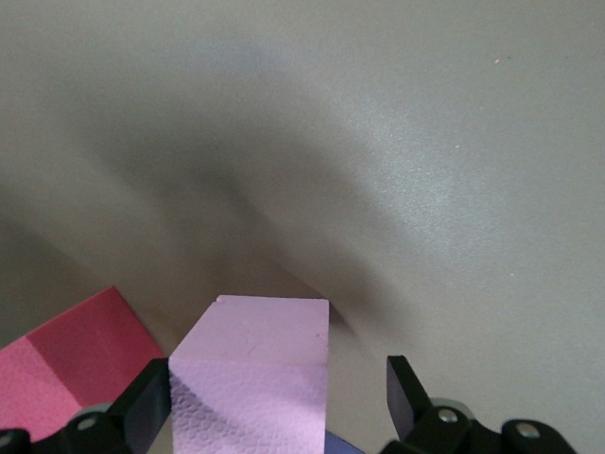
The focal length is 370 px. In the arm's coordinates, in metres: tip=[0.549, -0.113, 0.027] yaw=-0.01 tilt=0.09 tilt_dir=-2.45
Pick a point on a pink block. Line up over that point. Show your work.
Pink block: at (249, 369)
Where the gripper would land: (280, 361)
Gap right in the image ≈ -0.006 m
Gap up in the image ≈ 0.016 m (as if seen from straight overhead; perspective puts the point's pixel below the landing spot)
Image right, in the arm's axes = (cos(yaw), sin(yaw)) = (cos(-0.01), sin(-0.01)) = (1.000, -0.010)
Image up, in the arm's axes = (-sin(yaw), cos(yaw)) = (0.010, 1.000)
Move = gap right · image right + gap up · image up = -0.006 · (1.000, -0.010) + 0.016 · (0.010, 1.000) = (-0.006, 0.016) m
New position = tip + move = (0.549, -0.113) + (-0.006, 0.016) = (0.543, -0.097) m
Distance to move = √((-0.006)² + 0.016²) = 0.017 m
Lined up already (within 0.02 m)? 0.017 < 0.02, so yes
